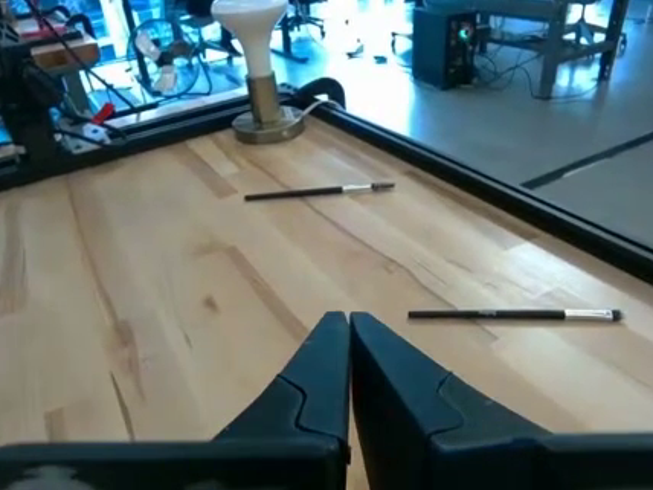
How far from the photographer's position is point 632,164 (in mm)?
2327

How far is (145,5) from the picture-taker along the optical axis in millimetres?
3956

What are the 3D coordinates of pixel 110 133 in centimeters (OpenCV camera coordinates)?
(-30.1, -15.5, 68.1)

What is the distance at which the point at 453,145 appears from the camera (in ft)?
8.805

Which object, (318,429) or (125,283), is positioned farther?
(125,283)

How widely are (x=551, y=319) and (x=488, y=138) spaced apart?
2.584 meters

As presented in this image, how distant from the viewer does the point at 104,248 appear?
1.542 feet

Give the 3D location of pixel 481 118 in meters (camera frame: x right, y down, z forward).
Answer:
(0.917, -0.752, 2.986)

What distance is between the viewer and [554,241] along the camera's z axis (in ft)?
1.370

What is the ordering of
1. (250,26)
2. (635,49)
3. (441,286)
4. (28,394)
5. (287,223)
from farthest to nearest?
(635,49) > (250,26) > (287,223) > (441,286) > (28,394)

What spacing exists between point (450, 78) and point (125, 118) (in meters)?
3.144

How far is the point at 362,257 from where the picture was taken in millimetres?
421

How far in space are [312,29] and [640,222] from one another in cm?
393.8

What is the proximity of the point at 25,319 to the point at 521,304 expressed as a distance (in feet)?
1.250

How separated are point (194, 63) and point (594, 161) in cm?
312.3

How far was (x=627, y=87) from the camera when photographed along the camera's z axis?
319.4cm

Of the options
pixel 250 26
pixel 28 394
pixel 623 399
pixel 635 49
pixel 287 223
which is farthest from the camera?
pixel 635 49

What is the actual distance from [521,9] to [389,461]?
3679mm

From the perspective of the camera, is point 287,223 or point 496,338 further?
point 287,223

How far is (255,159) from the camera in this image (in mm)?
620

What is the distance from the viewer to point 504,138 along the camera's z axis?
2.719 meters

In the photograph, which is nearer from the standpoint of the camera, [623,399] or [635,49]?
[623,399]

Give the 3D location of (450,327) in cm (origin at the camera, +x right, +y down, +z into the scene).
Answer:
(8.5, 5.6, 34.3)
